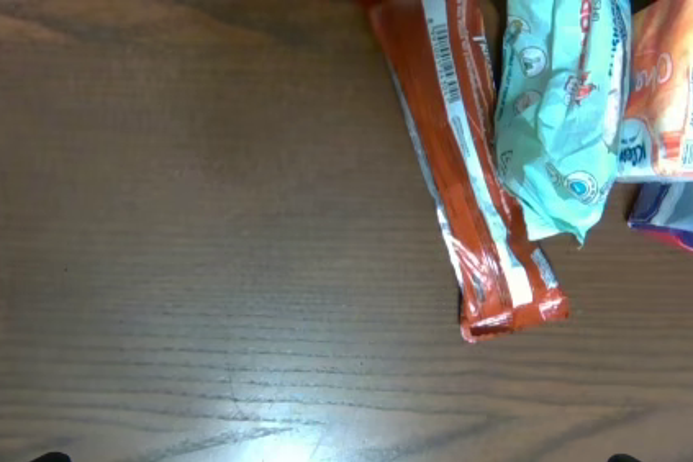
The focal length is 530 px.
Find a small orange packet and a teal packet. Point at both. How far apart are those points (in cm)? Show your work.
Small orange packet: pixel (430, 31), depth ≈ 21.6 cm
Teal packet: pixel (567, 35), depth ≈ 20.6 cm
Gap in the image plane ≈ 5.2 cm
Depth gap = 21.6 - 20.6 = 1.0 cm
Distance = √(gap in the image plane² + depth gap²) = √(5.2² + 1.0²) = 5.3 cm
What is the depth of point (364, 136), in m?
0.244
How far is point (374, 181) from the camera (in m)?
0.249
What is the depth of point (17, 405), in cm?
25.1
